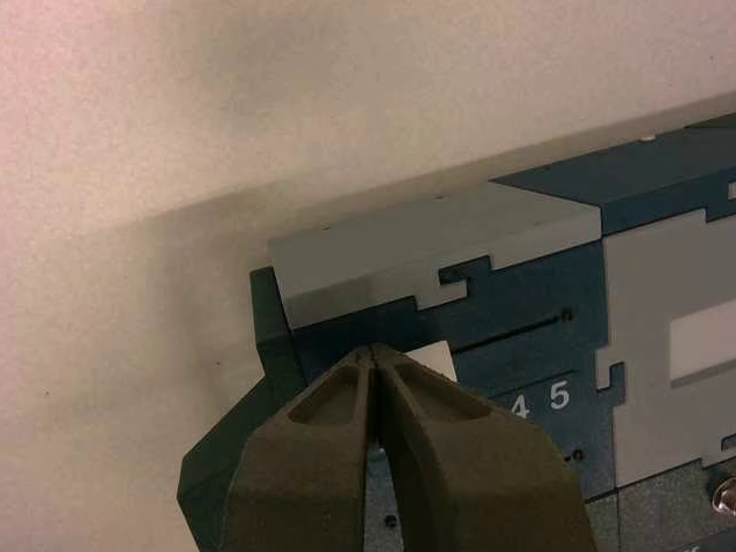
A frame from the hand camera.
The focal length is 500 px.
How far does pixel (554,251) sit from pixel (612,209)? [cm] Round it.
2 centimetres
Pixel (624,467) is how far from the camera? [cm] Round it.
19 centimetres
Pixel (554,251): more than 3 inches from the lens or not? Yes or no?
yes
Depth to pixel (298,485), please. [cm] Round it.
7 centimetres
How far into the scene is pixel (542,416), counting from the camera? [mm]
171 millimetres
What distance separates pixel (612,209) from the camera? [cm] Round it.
16 centimetres
